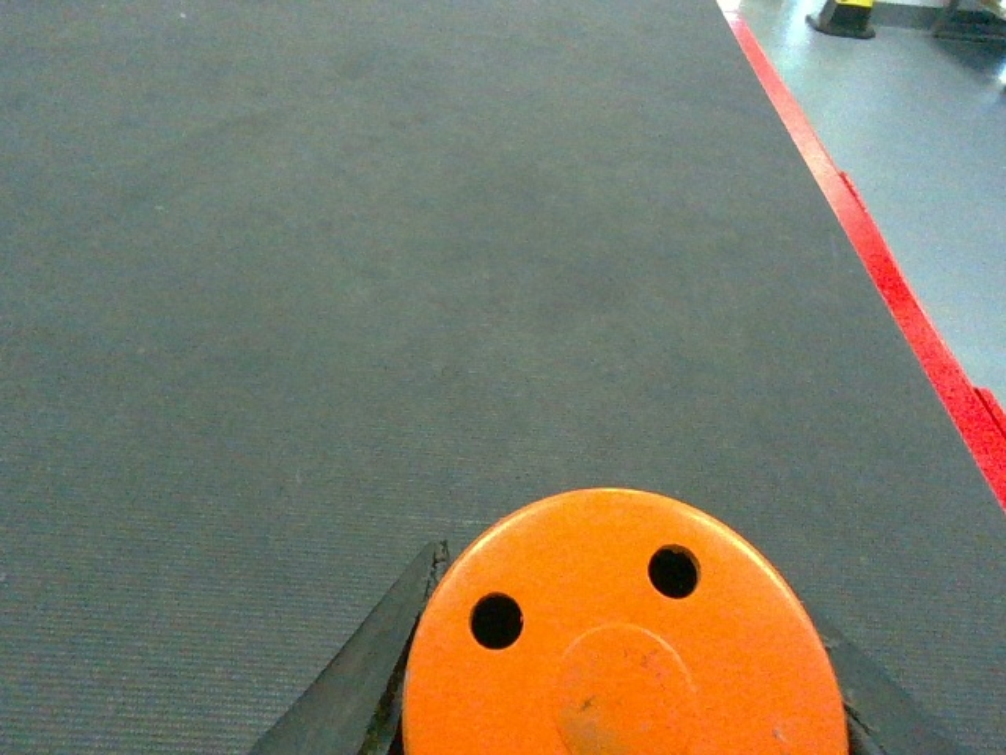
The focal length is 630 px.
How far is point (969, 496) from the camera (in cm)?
31.5
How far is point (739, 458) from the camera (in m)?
0.319
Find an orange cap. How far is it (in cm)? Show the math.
Position in the image: (621, 628)
Opposite edges: (420, 621), (810, 621)
Span in pixels = 810 − 420 = 390 px
Physical span ≈ 4.3 cm
Depth = focal length × physical span / span in pixels = 630 × 4.3 / 390 = 6.9 cm
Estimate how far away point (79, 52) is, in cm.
59.8
